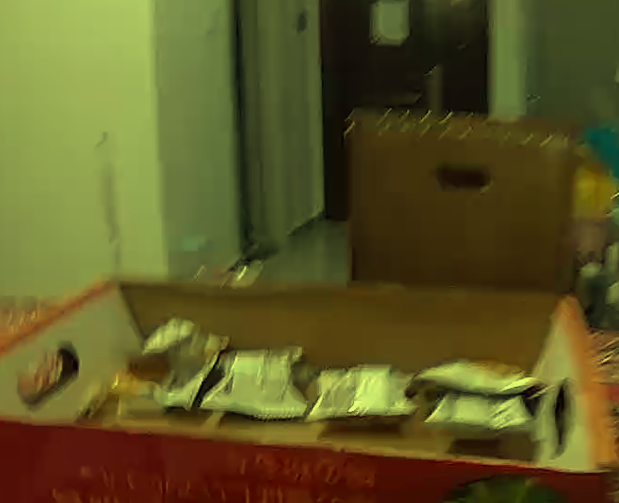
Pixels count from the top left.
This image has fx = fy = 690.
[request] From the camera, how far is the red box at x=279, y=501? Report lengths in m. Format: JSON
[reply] {"estimate_m": 0.26}
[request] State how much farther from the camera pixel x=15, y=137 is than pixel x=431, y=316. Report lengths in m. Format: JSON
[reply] {"estimate_m": 2.54}
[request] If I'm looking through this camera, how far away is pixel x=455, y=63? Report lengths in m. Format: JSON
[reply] {"estimate_m": 4.56}
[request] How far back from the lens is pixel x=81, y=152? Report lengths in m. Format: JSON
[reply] {"estimate_m": 2.92}
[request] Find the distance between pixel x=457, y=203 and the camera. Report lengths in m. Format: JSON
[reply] {"estimate_m": 1.16}
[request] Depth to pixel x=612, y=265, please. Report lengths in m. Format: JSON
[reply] {"estimate_m": 2.06}
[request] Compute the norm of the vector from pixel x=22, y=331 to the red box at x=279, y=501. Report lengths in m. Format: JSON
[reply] {"estimate_m": 0.23}
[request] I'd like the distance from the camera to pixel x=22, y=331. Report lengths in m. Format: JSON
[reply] {"estimate_m": 0.40}
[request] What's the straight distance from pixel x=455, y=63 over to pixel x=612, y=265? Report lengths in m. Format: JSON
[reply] {"estimate_m": 2.83}
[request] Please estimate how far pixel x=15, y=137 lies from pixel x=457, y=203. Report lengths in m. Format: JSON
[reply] {"estimate_m": 2.47}
